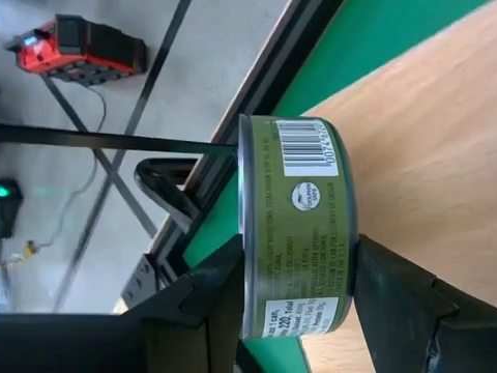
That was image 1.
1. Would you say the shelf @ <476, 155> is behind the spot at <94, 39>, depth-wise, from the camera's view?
No
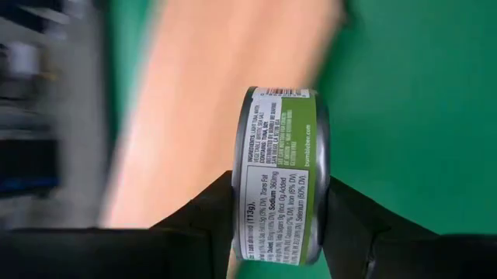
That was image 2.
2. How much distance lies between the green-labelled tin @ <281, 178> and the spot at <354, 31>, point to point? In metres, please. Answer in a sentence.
The green-labelled tin @ <281, 178> and the spot at <354, 31> are 0.187 metres apart.
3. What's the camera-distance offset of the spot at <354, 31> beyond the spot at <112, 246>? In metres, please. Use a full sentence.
The depth of the spot at <354, 31> minus the depth of the spot at <112, 246> comes out to 0.180 metres.
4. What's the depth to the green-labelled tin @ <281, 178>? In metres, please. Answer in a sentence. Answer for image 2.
Seen from the camera, the green-labelled tin @ <281, 178> lies at a depth of 0.085 metres.
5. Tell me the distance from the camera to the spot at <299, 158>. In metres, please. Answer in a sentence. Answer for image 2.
The distance between the lens and the spot at <299, 158> is 0.086 metres.
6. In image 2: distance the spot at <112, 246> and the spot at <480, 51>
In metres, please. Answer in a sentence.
The estimated distance from the spot at <480, 51> to the spot at <112, 246> is 0.239 metres.
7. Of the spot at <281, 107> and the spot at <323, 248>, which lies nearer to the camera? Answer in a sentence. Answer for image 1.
Of the spot at <281, 107> and the spot at <323, 248>, the shallower in depth is the spot at <323, 248>.
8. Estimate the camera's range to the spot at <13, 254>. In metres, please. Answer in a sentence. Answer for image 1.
The range from the camera to the spot at <13, 254> is 3.187 metres.
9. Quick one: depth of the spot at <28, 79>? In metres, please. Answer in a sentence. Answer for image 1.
Relative to the camera, the spot at <28, 79> sits at a depth of 2.731 metres.
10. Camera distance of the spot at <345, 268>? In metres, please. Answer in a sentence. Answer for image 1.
The spot at <345, 268> has a depth from the camera of 0.095 metres.
